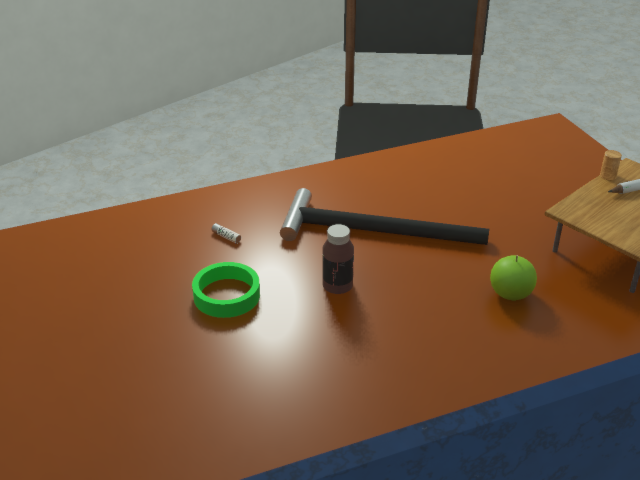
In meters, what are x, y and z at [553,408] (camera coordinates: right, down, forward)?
(0.182, 0.131, 0.673)

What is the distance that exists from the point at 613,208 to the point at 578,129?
15.14 inches

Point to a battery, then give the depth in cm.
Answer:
(226,233), 131.7 cm

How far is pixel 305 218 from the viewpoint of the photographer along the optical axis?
1344 millimetres

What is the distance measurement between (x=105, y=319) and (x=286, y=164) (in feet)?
7.14

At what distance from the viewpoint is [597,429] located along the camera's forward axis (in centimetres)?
71.6

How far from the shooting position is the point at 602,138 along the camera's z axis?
3.47 metres

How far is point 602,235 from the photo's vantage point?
47.42 inches

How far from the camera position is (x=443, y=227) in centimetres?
130.9

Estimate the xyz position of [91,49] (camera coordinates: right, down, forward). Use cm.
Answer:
(-88.4, -73.7, 334.1)

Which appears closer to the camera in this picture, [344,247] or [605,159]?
[344,247]

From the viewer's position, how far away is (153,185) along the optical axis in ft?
10.47

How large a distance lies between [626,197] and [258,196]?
0.57 metres

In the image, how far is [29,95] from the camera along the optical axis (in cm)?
325.2

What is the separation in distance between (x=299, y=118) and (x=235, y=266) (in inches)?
96.02

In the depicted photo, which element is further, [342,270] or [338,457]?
[342,270]

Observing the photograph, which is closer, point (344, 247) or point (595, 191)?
point (344, 247)

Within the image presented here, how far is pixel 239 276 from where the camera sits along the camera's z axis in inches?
48.85
